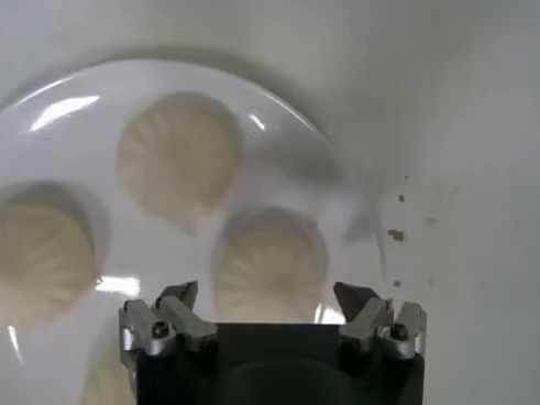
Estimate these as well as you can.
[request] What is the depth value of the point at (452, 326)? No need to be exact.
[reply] 30 cm
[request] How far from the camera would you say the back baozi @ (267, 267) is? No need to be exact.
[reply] 27 cm
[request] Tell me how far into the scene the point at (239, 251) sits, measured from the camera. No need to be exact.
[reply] 26 cm
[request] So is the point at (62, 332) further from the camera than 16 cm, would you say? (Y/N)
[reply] Y
